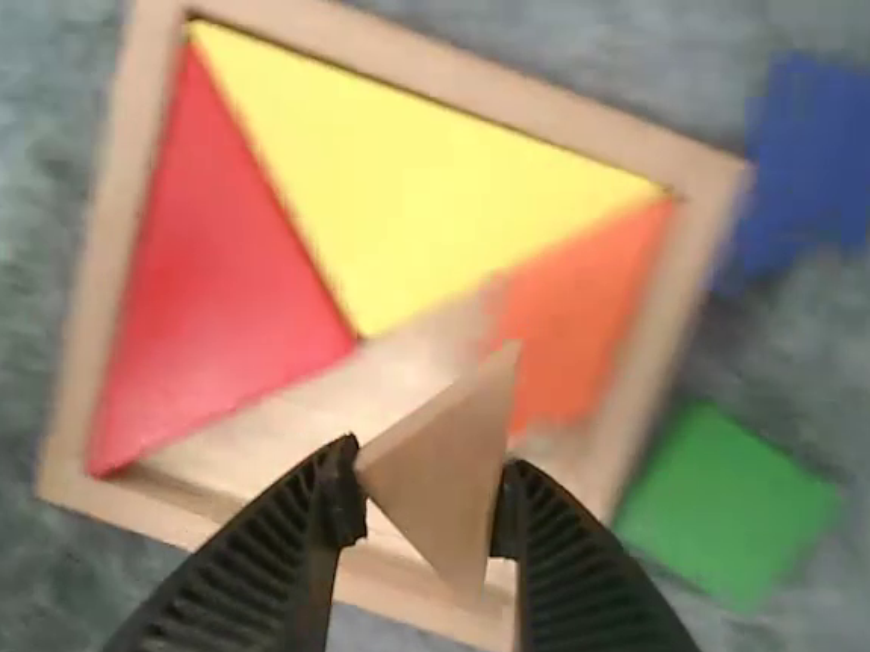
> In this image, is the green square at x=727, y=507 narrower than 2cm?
No
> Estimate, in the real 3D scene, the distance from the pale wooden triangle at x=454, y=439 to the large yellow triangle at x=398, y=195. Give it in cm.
5.9
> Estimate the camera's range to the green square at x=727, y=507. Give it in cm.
16.0
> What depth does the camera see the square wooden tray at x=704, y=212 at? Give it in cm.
14.0
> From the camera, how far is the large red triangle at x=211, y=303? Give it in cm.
15.3
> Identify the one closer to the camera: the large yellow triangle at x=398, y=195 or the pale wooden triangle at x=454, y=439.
pale wooden triangle
